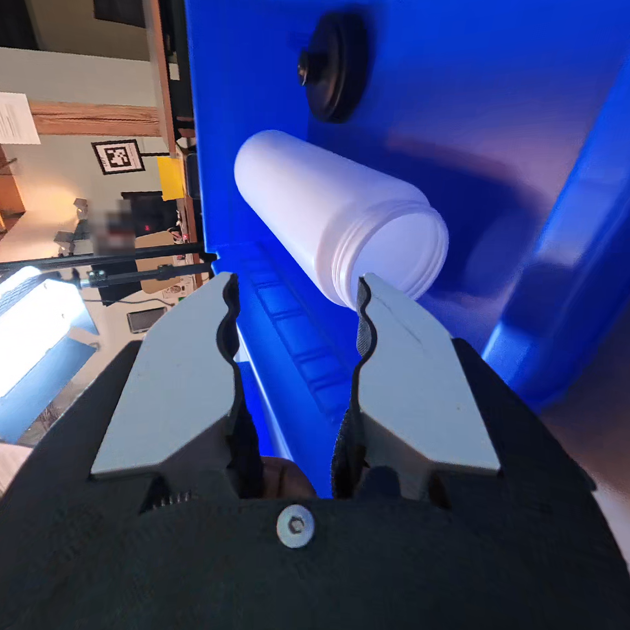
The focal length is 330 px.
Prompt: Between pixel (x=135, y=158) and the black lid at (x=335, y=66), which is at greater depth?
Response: Pixel (x=135, y=158) is further away.

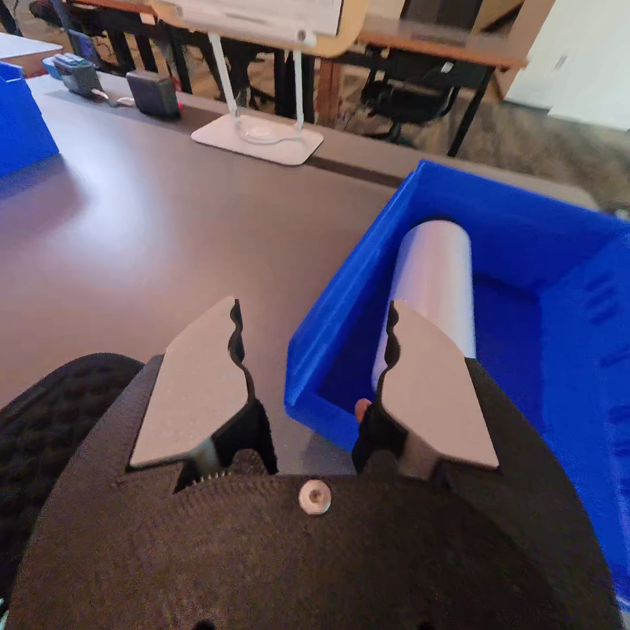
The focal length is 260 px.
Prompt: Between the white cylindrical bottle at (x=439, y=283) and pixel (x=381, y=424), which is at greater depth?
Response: The white cylindrical bottle at (x=439, y=283) is further away.

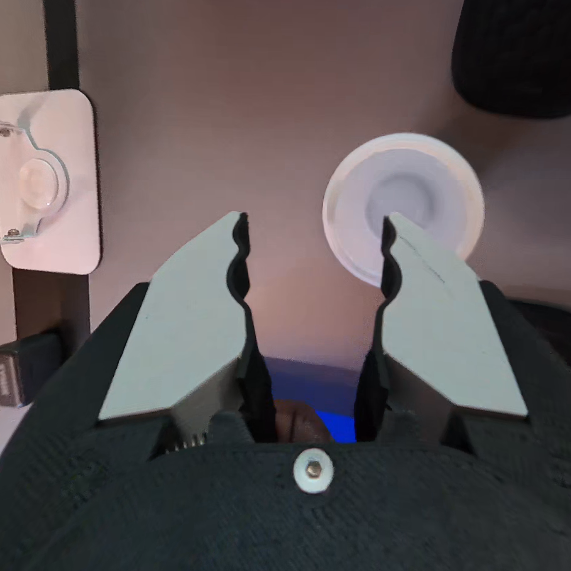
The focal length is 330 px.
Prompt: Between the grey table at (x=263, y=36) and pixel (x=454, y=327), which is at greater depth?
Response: The grey table at (x=263, y=36) is further away.

